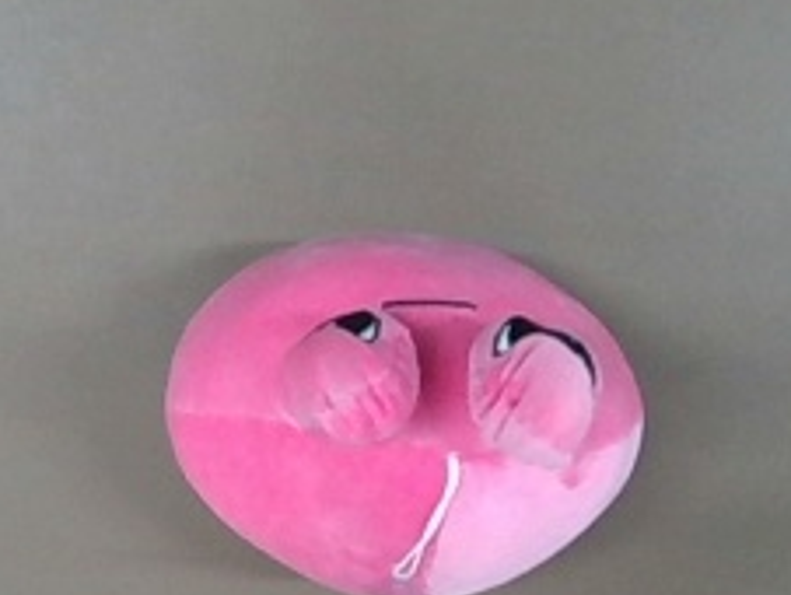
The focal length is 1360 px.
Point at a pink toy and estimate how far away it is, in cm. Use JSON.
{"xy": [400, 414], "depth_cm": 45.6}
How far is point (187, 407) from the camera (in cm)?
54.3
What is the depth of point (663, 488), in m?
0.637
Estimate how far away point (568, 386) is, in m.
0.443
